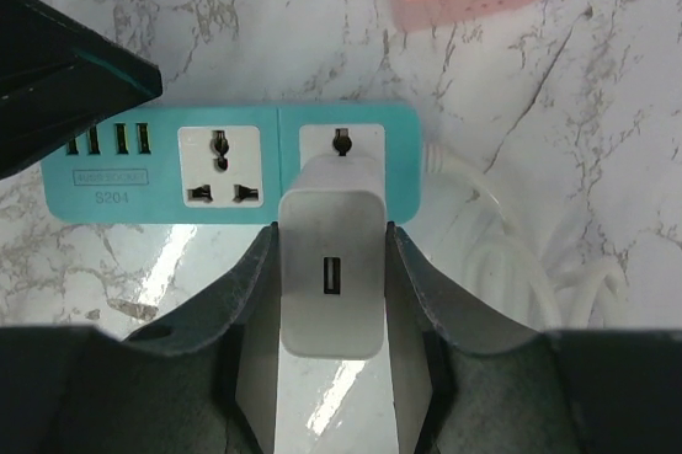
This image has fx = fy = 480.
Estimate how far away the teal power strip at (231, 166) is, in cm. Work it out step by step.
Actual size ≈ 4.8 cm
Opposite edges: (231, 107), (232, 222)
Size in the image = sqrt((232 - 231)^2 + (222 - 107)^2) = 115 px
Depth = focal length * actual size / size in the image = 480 * 4.8 / 115 = 20.0 cm
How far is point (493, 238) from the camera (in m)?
0.222
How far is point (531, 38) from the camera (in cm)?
21.3
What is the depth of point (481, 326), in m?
0.076
